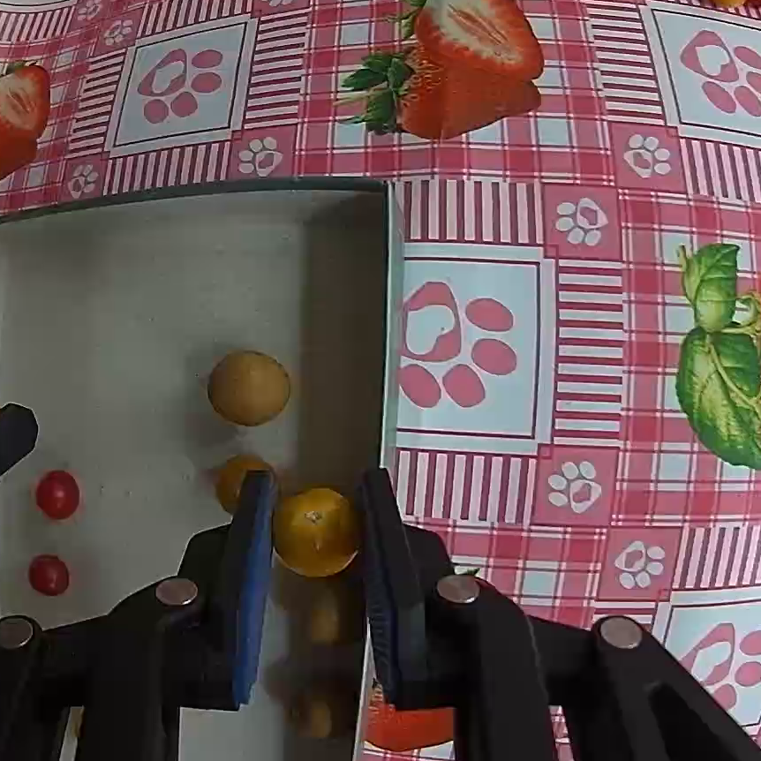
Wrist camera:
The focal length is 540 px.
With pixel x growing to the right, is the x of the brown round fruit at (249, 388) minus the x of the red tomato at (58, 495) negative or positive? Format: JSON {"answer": "positive"}
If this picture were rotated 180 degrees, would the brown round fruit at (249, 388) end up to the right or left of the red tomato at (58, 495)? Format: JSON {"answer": "left"}
